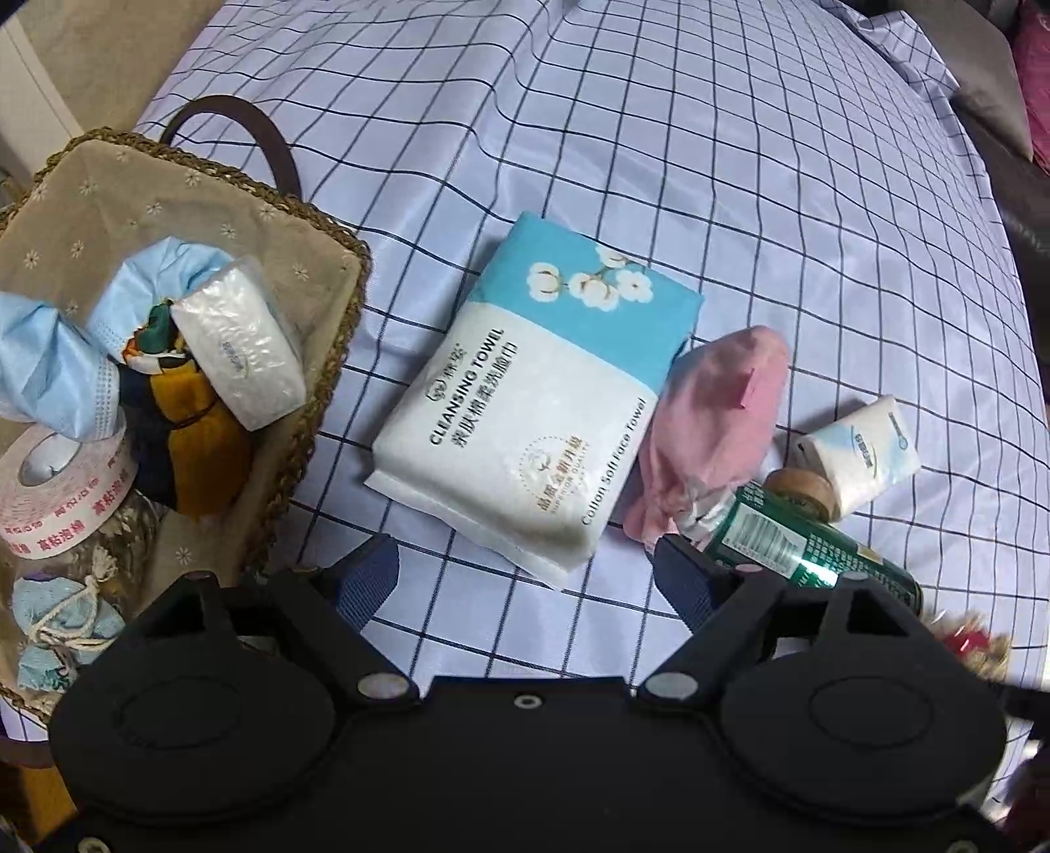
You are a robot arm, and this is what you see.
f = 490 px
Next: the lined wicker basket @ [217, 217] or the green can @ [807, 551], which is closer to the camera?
The lined wicker basket
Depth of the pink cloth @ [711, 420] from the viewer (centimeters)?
Approximately 19.1 cm
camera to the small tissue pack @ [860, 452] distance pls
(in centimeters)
Approximately 21.6 cm
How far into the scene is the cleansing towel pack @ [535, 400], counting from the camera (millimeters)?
Approximately 192 mm
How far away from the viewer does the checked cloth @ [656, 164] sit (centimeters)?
Approximately 27.1 cm
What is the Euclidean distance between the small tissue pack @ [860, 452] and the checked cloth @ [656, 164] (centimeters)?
Approximately 21.0 cm
